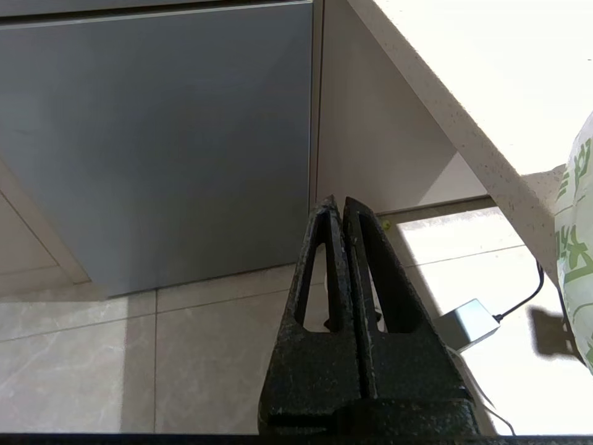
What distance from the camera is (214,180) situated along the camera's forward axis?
923 mm

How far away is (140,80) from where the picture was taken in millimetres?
712

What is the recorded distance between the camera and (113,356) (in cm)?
108.2

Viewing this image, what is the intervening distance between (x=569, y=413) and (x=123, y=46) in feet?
4.157

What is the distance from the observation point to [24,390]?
40.40 inches

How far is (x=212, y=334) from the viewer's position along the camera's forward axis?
1115 millimetres

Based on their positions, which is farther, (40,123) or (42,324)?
(42,324)

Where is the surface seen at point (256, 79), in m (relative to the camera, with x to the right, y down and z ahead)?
(-0.076, -0.271, 0.759)

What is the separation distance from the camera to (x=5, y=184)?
2.997 feet

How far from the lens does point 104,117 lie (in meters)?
0.748

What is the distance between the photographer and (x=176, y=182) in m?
0.902

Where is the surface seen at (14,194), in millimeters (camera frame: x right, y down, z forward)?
(-656, -65, 940)

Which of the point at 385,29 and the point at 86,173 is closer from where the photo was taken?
the point at 385,29

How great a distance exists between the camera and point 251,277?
4.055 feet

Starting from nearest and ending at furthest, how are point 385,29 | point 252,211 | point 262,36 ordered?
point 385,29 < point 262,36 < point 252,211

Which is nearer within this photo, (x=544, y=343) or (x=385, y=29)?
(x=385, y=29)

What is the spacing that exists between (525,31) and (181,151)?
2.123ft

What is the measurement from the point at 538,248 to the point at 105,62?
2.285ft

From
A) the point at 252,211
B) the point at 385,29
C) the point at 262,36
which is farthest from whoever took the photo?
the point at 252,211

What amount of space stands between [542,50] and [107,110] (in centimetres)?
69.1

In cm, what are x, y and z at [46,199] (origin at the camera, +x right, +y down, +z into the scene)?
(-53.4, -4.8, 86.1)

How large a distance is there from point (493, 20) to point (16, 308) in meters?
1.363

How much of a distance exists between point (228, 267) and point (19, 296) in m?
0.633
